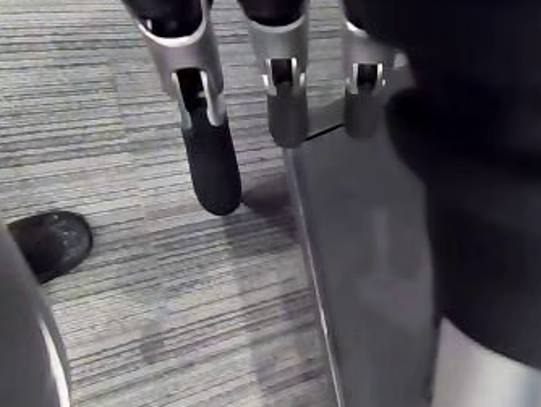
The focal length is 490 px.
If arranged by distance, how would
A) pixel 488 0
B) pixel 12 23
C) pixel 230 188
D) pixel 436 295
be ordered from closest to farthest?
pixel 488 0 < pixel 436 295 < pixel 230 188 < pixel 12 23

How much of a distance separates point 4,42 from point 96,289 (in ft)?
0.903

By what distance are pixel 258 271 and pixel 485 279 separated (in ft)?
1.944

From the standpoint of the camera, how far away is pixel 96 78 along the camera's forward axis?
22.83 inches

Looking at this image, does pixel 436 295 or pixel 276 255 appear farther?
pixel 276 255

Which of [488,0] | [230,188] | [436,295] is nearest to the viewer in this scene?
[488,0]

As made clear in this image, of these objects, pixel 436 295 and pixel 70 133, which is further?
pixel 70 133

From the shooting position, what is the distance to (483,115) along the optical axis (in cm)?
4.9

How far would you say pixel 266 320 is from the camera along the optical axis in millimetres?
645

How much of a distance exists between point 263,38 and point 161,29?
44mm

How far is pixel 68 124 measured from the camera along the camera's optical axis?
22.46 inches

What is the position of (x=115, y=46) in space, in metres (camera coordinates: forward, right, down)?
(0.589, -0.172, -0.178)

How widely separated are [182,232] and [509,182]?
1.898 ft

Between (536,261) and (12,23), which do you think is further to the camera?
(12,23)

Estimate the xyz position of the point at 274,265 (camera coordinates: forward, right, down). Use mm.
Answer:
(649, 7, 81)

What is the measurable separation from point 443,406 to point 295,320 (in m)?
0.601

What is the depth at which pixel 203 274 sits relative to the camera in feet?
2.031

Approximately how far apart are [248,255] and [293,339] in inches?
5.15

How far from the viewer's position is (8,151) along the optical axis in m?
0.551

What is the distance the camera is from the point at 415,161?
59 millimetres

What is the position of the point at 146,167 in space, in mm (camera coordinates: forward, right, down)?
(599, -142, -41)

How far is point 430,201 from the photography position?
2.35 inches

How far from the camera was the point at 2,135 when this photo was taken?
1.802ft
